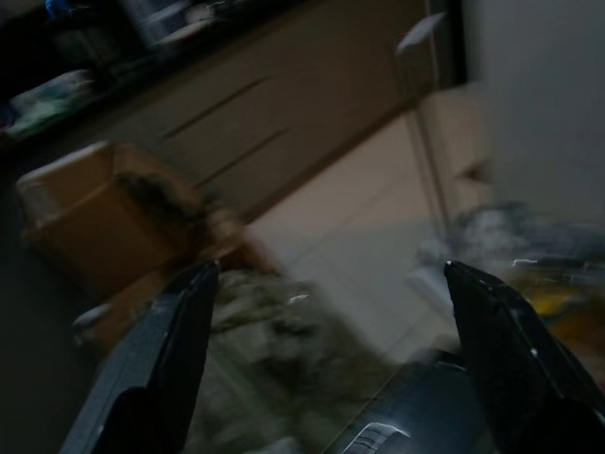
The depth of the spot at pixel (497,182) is 1024mm.
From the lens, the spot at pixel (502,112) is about 904mm away.
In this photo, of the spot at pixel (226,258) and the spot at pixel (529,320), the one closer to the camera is the spot at pixel (529,320).
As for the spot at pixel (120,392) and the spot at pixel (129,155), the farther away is the spot at pixel (129,155).
